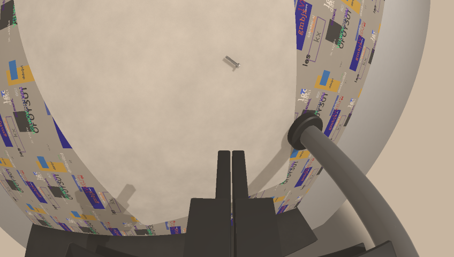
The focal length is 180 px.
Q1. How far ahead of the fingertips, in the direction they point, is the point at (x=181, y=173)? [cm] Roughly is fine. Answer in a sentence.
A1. Along where the gripper points, the separation between its tips and the point at (x=181, y=173) is 14 centimeters.

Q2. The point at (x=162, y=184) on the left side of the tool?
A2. Yes.

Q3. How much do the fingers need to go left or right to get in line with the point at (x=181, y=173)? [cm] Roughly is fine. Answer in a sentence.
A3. Laterally, the point at (x=181, y=173) lies away from the gripper tips by 9 centimeters to the left.

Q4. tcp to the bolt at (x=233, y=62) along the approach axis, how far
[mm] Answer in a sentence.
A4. Measured along the approach axis, the fingertips are short of the bolt at (x=233, y=62) by 171 millimeters.

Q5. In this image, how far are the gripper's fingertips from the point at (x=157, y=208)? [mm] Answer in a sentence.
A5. Right now, the point at (x=157, y=208) is 359 millimeters from the gripper tips.

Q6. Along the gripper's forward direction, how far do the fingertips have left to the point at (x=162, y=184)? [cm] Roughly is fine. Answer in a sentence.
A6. Moving straight along its axis, the tool tip reaches the level of the point at (x=162, y=184) after 12 centimeters.

